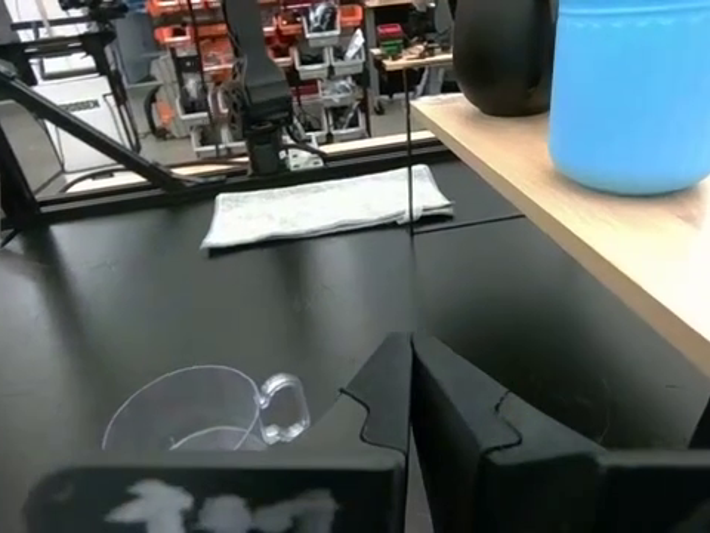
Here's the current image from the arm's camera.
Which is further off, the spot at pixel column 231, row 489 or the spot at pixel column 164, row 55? The spot at pixel column 164, row 55
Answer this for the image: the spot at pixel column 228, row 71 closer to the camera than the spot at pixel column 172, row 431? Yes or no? No
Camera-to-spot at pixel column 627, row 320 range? 0.381 m
